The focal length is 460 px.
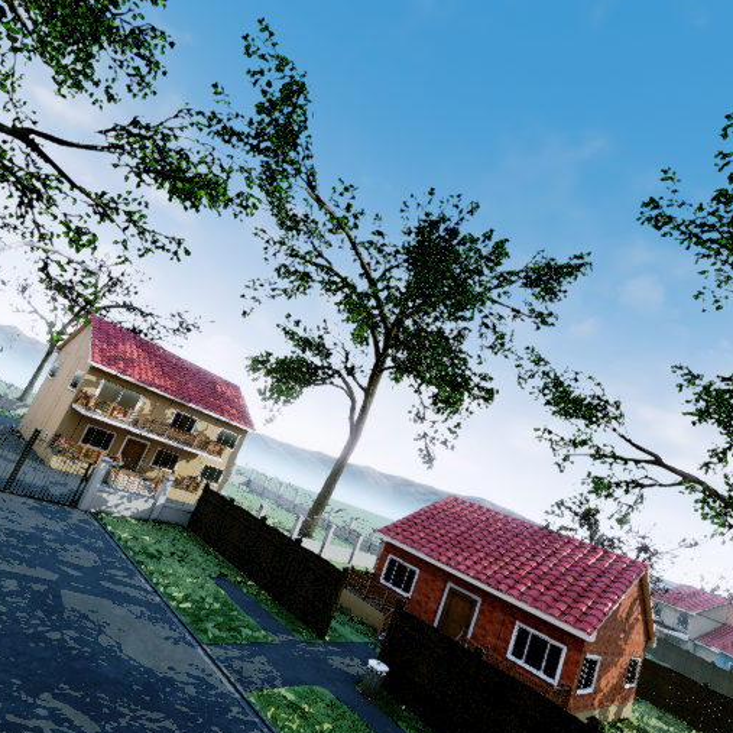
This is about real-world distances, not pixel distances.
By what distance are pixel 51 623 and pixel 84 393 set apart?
69.3 feet

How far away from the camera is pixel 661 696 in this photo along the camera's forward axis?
2713 centimetres

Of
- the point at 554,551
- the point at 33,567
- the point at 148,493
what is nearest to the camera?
the point at 33,567

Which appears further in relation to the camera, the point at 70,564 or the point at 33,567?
the point at 70,564

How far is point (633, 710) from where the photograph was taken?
24.3 m

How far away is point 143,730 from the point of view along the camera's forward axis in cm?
844

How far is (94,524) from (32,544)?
4.99 meters

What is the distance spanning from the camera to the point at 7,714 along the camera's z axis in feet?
24.6

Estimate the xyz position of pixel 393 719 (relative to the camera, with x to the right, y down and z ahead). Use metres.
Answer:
(0.76, 9.97, 12.70)

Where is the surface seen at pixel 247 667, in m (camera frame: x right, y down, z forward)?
(-3.29, 8.36, 12.43)

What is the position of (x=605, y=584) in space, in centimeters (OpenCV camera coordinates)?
(982, 907, 1906)

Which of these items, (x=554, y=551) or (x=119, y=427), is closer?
(x=554, y=551)

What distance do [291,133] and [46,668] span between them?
3056 cm

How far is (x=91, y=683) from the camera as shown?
9170mm

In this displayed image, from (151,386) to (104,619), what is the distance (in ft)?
72.7

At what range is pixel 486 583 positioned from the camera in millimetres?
19296

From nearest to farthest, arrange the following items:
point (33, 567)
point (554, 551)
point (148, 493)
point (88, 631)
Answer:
1. point (88, 631)
2. point (33, 567)
3. point (554, 551)
4. point (148, 493)

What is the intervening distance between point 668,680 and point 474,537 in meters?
16.6

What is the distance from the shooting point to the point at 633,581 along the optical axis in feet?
63.6

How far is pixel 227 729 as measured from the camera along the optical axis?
9.50 metres

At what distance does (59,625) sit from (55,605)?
1.08 m

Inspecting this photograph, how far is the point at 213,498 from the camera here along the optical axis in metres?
24.3

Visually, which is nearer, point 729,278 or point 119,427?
point 729,278
